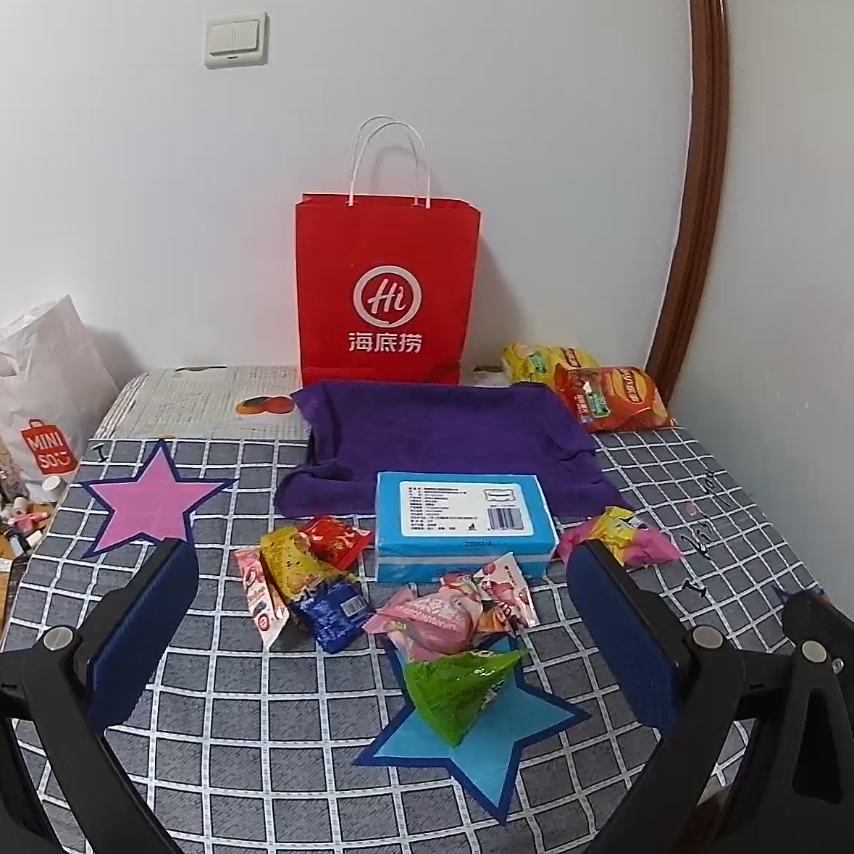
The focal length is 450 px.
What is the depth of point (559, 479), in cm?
49.7
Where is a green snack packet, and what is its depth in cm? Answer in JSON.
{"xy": [449, 689], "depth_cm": 25.8}
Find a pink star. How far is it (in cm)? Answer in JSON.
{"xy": [151, 505], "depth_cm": 42.6}
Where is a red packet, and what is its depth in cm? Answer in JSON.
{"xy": [337, 541], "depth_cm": 38.3}
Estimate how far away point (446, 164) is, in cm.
57.3
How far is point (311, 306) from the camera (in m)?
0.547
